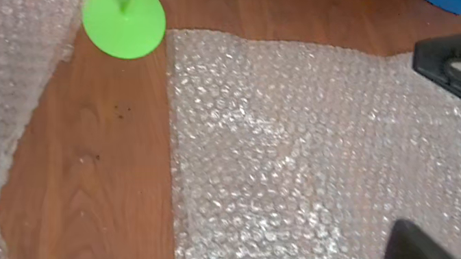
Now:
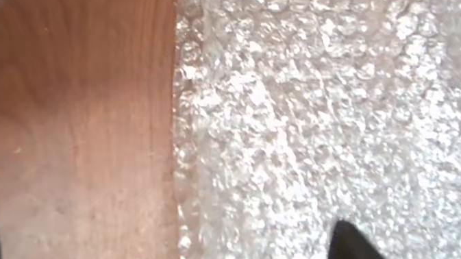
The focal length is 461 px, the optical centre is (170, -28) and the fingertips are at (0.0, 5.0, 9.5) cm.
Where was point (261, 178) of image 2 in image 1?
out of view
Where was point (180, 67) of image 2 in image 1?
[177, 249]
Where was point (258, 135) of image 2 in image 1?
out of view
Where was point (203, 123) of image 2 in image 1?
out of view
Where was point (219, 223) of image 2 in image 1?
out of view
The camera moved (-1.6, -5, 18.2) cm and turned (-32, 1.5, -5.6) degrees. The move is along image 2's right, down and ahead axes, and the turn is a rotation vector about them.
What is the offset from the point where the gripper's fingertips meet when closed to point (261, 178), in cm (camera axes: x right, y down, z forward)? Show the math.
Same point in image 1: out of view, so can't triangulate
Depth ≈ 18.3 cm
Right of the camera ≈ 3.6 cm
Down from the camera ≈ 7.6 cm
Offset = (right, down, depth) - fingertips = (3.6, 7.6, 18.3) - (0.0, 5.0, 9.5) = (3.6, 2.6, 8.8) cm
Between the fingers? no
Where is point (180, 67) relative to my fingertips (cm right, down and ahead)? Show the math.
Same point in image 1: (177, 249)
Lens distortion: small, but non-square pixels can throw off triangulation
Depth ≈ 17.2 cm
Right of the camera ≈ 0.4 cm
Down from the camera ≈ 3.3 cm
Offset = (right, down, depth) - fingertips = (0.4, 3.3, 17.2) - (0.0, 5.0, 9.5) = (0.4, -1.7, 7.7) cm
Between the fingers? no
